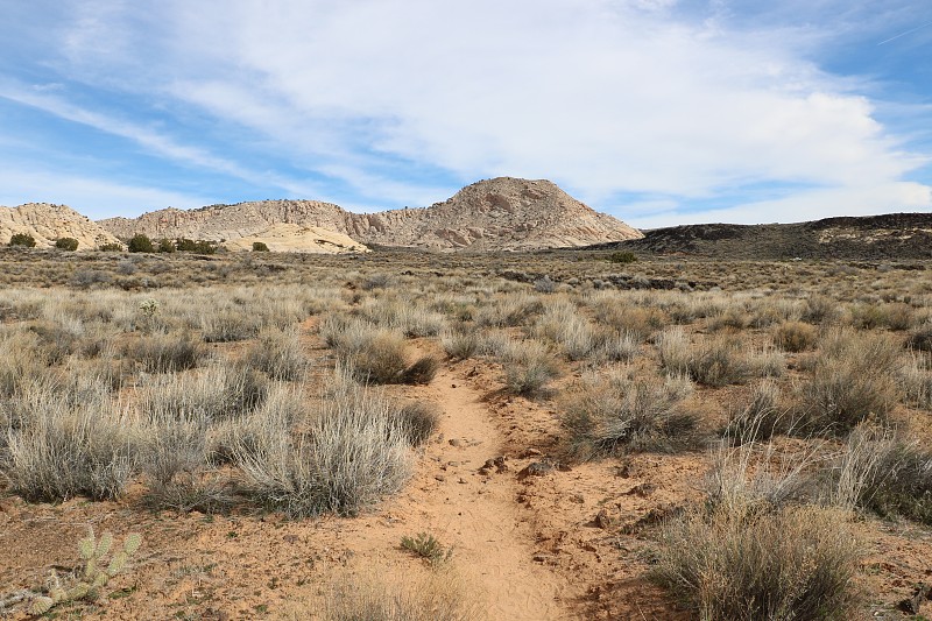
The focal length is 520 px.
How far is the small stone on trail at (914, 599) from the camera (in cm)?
247.5
